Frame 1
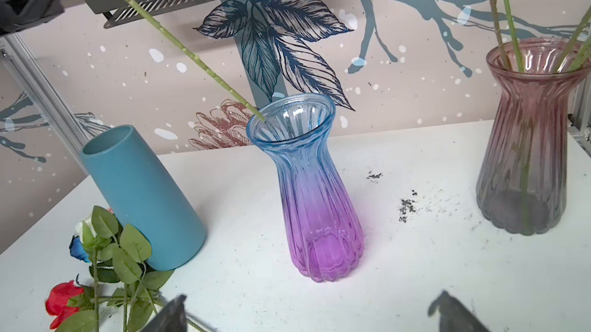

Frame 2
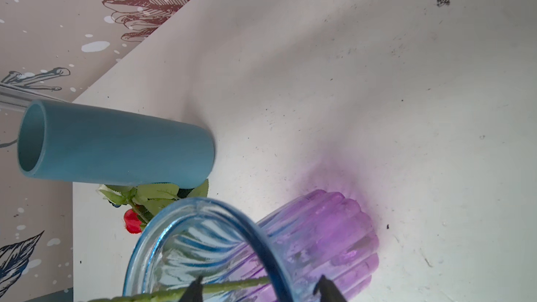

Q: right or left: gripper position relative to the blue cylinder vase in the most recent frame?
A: right
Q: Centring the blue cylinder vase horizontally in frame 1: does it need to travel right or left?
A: right
